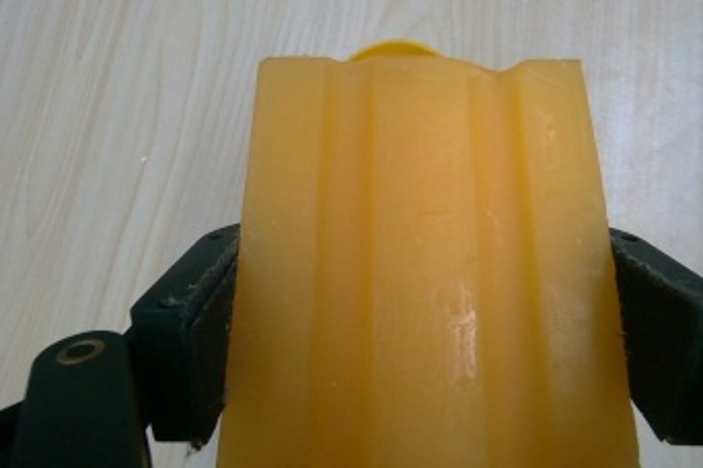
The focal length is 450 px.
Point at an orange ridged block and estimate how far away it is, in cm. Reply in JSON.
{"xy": [428, 352], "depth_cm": 7.3}
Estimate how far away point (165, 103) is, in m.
0.23
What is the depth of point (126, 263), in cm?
21.7
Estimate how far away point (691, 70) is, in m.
0.20
